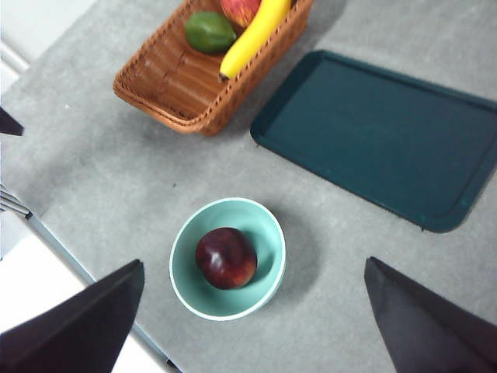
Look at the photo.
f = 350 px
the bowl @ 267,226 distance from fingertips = 25.2 cm
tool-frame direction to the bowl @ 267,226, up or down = down
